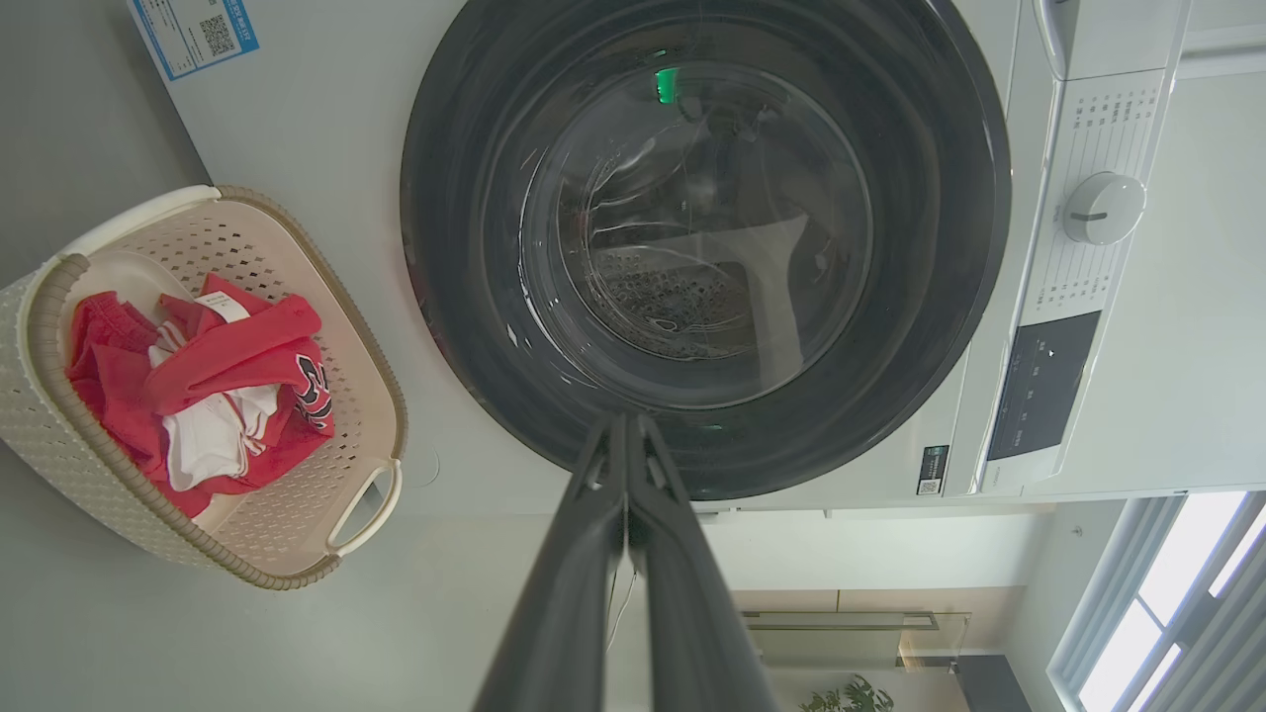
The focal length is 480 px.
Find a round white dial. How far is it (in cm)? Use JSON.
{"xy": [1110, 196], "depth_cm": 39.0}
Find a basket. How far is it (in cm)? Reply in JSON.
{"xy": [204, 230], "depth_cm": 34.4}
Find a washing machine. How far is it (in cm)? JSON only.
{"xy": [749, 219], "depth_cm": 43.2}
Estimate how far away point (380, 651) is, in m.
0.688
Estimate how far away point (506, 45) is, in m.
0.334
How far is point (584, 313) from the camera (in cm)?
46.6
